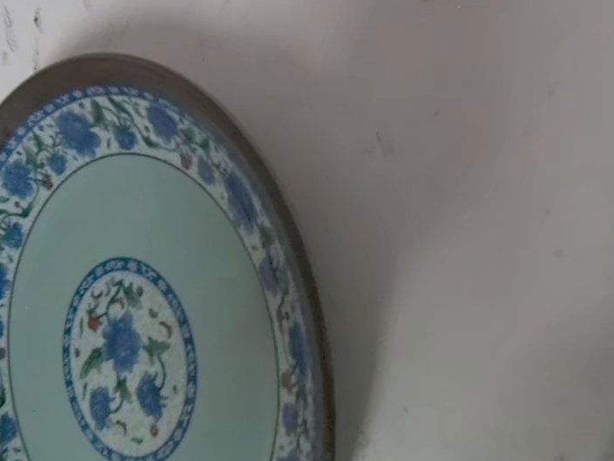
[request] How distant is the spot at pixel 488,81 from the spot at pixel 372,231? (Unit: centimetres)
[reply] 3.6 cm
[request] For the spot at pixel 223,233 and the spot at pixel 488,81, which is farther from the camera?
[reply] the spot at pixel 223,233
[request] which one is more distant the spot at pixel 547,428 or the spot at pixel 372,231
[reply] the spot at pixel 372,231
[request] Camera distance of the spot at pixel 420,306? (Unit: centimetres)
[reply] 11.9 cm
[request] I'd like the distance from the camera to the spot at pixel 393,206. (Unit: centimetres)
[reply] 12.2 cm
[request] Let me know the depth of the spot at pixel 135,18. (Unit: centimetres)
[reply] 16.8 cm
